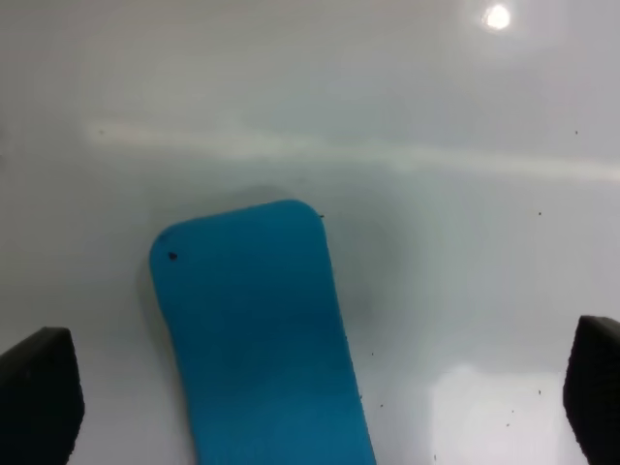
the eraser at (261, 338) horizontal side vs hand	left
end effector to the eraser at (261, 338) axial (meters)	0.049
